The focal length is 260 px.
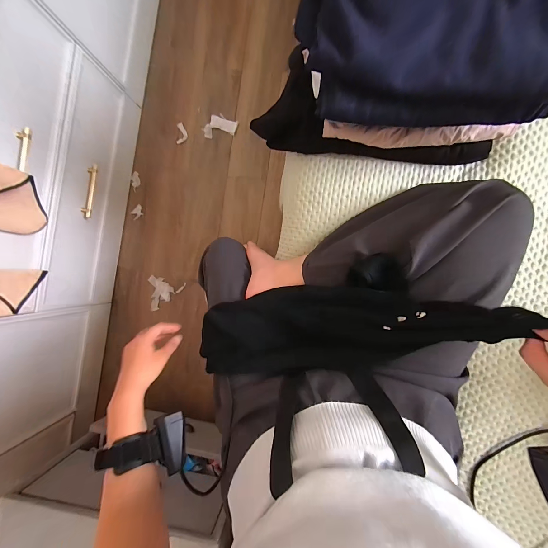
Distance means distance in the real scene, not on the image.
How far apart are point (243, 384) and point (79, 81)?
0.960 metres

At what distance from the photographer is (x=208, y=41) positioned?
39.47 inches

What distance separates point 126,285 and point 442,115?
1073 millimetres

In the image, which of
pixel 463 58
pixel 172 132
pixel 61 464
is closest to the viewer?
pixel 463 58

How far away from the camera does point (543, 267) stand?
43.6 centimetres

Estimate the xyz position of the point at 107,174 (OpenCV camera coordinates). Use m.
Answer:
(-0.572, -0.340, 0.897)

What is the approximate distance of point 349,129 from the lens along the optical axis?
1.387 feet

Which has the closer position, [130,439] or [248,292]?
[130,439]

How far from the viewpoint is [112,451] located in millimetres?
302

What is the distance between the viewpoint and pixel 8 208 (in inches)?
24.23

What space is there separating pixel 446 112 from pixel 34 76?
909 mm

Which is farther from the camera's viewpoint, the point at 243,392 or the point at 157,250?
the point at 157,250

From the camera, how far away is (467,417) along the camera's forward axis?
450 mm

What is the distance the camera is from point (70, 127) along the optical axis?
749mm

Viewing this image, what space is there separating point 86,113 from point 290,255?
31.52 inches

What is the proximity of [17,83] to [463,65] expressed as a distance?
2.951 feet

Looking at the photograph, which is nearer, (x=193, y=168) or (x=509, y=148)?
(x=509, y=148)

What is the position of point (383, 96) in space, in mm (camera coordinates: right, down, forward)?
(141, -227, 336)

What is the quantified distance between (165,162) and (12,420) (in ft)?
3.149

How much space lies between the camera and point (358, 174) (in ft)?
1.528

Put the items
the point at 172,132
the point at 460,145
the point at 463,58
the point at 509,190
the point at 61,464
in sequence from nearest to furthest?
the point at 463,58 → the point at 509,190 → the point at 460,145 → the point at 61,464 → the point at 172,132

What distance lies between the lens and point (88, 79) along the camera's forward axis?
0.785 metres

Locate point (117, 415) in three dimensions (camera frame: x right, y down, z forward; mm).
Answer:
(-200, 182, 335)
